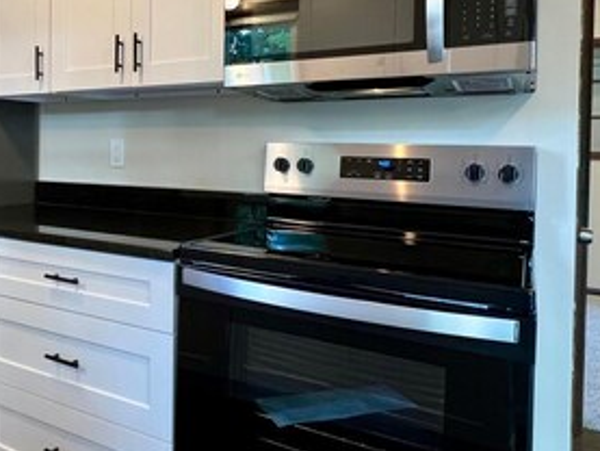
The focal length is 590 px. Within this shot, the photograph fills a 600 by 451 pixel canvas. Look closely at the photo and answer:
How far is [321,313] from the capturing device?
1.40 metres

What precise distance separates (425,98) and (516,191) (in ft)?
1.20

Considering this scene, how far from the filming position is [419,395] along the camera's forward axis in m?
1.38

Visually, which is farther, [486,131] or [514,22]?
[486,131]

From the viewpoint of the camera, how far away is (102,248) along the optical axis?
64.1 inches

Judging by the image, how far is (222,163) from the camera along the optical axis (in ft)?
7.06

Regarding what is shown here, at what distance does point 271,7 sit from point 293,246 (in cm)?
68

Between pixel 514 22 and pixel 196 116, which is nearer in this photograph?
pixel 514 22

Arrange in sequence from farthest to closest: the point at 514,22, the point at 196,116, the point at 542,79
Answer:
1. the point at 196,116
2. the point at 542,79
3. the point at 514,22

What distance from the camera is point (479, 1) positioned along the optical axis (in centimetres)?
150

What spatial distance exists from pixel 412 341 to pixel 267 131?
0.97 metres

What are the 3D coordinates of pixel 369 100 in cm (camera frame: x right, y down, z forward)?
(20, -40, 195)

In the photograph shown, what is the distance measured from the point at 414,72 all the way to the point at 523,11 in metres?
0.26

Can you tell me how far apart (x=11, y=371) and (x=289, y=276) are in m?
1.06

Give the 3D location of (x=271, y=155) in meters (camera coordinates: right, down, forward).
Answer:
(-0.11, -0.24, 2.00)

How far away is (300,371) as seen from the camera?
147 cm

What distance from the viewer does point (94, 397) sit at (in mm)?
1712

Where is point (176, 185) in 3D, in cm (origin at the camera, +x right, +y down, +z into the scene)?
(-48, -16, 224)

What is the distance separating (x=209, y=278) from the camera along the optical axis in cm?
151

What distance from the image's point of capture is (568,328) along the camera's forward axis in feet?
6.13

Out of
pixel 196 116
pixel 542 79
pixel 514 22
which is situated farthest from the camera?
pixel 196 116

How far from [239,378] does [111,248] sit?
0.49 m
